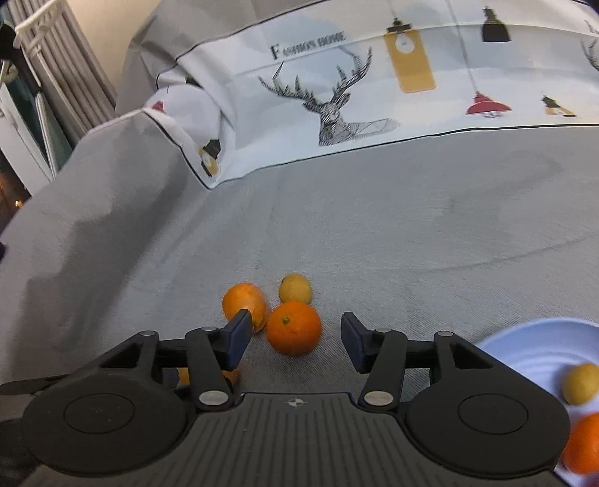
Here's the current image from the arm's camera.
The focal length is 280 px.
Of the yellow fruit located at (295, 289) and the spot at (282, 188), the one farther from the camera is the spot at (282, 188).
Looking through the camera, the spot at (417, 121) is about 13.8 inches away.
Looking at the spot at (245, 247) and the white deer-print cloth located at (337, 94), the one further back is the white deer-print cloth located at (337, 94).
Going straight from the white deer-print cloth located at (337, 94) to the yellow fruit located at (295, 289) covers 14.2 inches.
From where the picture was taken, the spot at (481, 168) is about 9.6 inches away.
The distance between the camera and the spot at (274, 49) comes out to 15.2 inches.
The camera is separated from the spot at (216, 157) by 17.9 inches.
